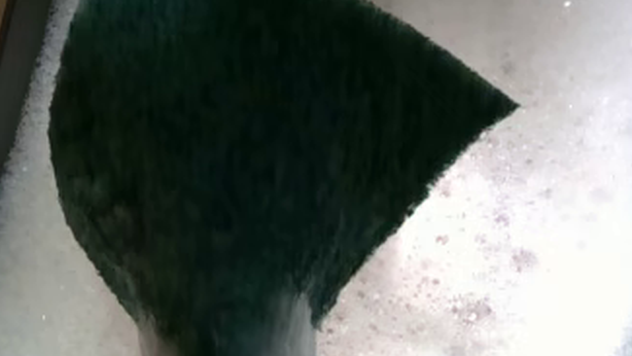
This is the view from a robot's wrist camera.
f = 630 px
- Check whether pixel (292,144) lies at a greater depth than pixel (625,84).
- nope
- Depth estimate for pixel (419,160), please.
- 9.2 cm
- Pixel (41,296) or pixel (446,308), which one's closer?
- pixel (41,296)
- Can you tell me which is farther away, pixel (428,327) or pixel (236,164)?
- pixel (428,327)
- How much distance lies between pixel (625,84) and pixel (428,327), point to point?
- 7.9 cm
